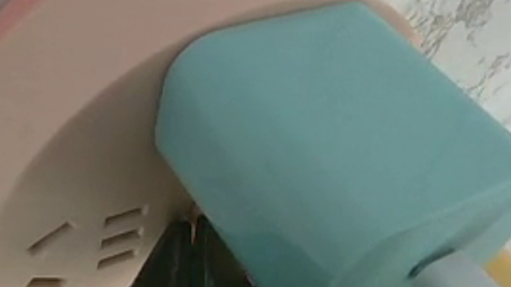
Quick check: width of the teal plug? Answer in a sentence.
The teal plug has a width of 1.7 in.
